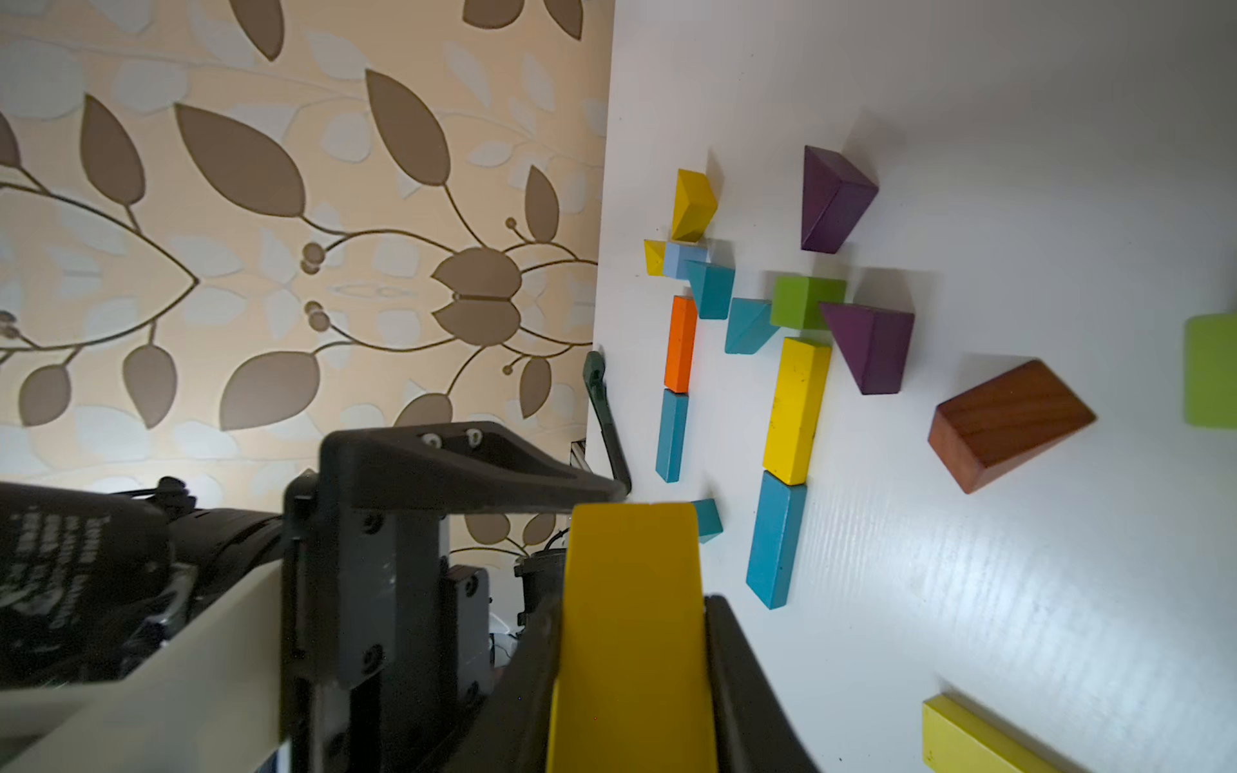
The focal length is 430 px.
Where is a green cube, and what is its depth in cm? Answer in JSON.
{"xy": [801, 294], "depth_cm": 25.3}
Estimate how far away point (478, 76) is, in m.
0.65
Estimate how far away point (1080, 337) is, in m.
0.16
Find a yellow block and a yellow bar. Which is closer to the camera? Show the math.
Yellow block: pixel (633, 696), depth ~ 7.8 cm
Yellow bar: pixel (805, 358), depth ~ 27.2 cm
Comparison: 7.8 < 27.2
Closer: yellow block
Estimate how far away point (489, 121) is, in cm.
67.1
